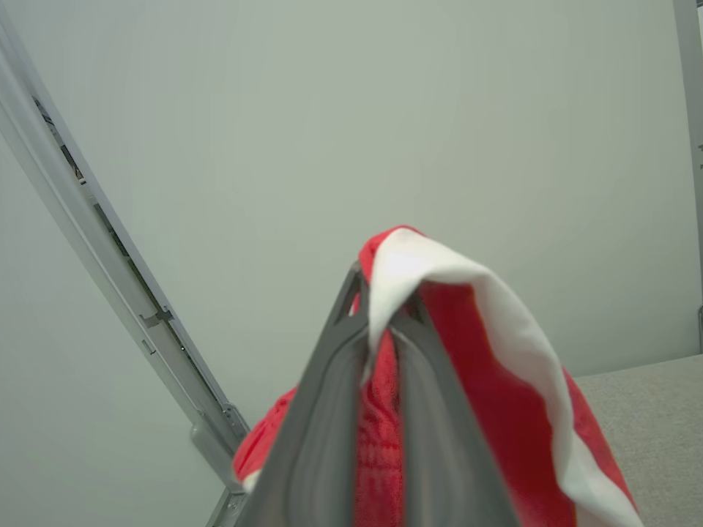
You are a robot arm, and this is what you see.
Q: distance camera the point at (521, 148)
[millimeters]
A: 508 millimetres
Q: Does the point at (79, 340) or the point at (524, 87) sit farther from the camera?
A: the point at (79, 340)
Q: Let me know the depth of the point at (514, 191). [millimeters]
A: 534 millimetres
